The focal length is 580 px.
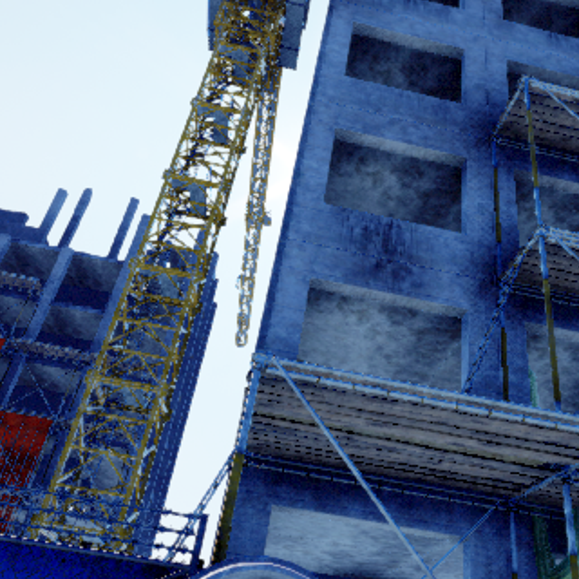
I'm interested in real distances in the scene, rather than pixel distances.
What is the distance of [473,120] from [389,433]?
9107 millimetres

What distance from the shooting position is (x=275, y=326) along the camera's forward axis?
31.5ft

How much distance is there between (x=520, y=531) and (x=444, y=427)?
10.1 ft

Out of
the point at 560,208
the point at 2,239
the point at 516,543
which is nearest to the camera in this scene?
the point at 516,543

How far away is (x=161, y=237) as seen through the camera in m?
25.2

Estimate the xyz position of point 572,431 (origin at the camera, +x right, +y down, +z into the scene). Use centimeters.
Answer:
(311, 156, 607)

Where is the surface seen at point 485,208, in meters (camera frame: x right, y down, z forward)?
(4.07, -1.63, 11.79)

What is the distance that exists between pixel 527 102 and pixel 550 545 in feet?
26.1

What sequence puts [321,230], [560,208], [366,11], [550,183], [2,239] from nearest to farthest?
[321,230]
[550,183]
[560,208]
[366,11]
[2,239]

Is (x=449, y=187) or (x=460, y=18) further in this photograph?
(x=460, y=18)

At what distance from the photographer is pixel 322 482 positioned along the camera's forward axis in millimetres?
8240

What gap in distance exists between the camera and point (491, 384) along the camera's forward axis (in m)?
9.49

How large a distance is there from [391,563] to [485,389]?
18.4 feet

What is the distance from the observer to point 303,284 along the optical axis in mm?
10152

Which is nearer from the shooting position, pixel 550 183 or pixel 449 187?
pixel 550 183

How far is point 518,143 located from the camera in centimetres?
1271

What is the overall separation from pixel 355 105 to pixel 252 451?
8308 mm

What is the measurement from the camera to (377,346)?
1276 centimetres

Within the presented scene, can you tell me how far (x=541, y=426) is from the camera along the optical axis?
6064 mm

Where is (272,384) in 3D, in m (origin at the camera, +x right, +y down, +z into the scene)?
(-0.17, 1.03, 6.18)

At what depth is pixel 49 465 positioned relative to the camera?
31.0 metres

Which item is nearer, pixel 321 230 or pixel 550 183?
pixel 321 230

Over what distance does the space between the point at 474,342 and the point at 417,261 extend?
1892mm
